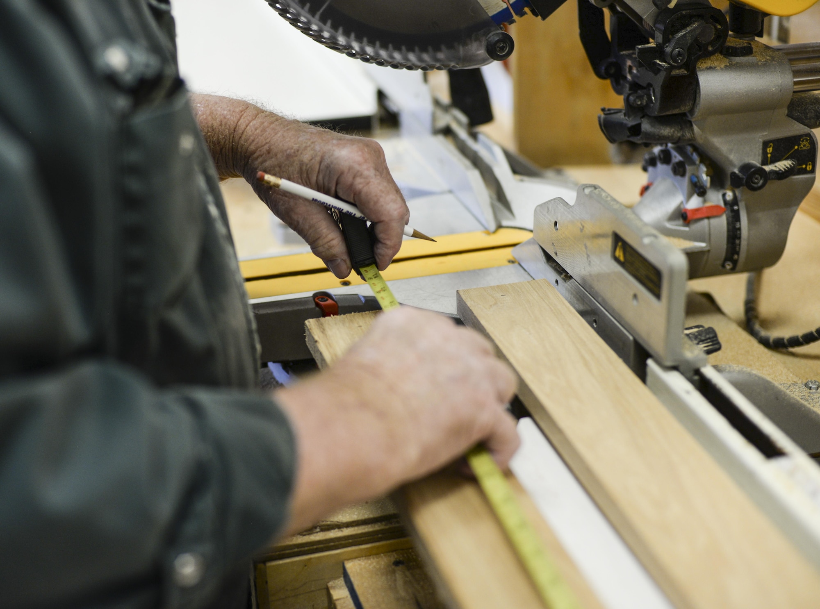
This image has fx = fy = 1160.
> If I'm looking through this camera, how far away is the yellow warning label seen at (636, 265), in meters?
0.942
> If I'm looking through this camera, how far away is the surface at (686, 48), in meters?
1.099
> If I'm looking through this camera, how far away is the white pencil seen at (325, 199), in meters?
1.107
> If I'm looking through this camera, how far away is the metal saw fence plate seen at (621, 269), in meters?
0.969
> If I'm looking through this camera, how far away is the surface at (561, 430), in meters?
0.884
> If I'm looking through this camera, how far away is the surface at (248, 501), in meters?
0.741
